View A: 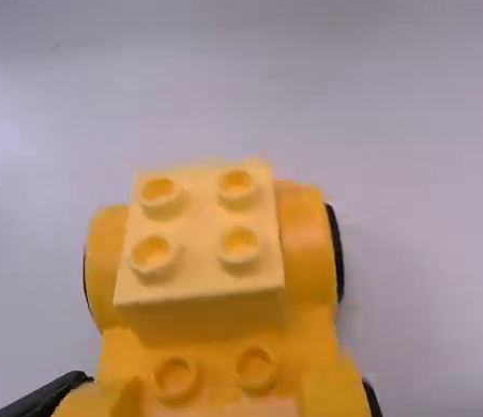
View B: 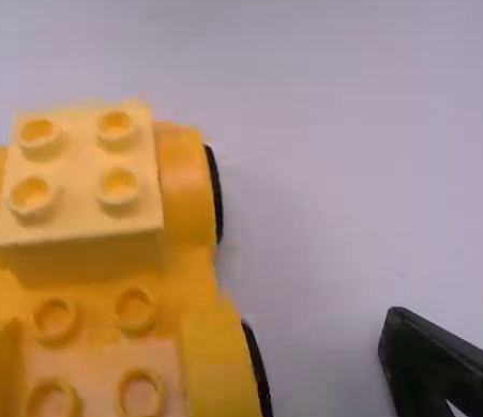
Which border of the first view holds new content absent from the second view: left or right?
Left

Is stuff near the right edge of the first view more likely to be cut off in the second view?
No

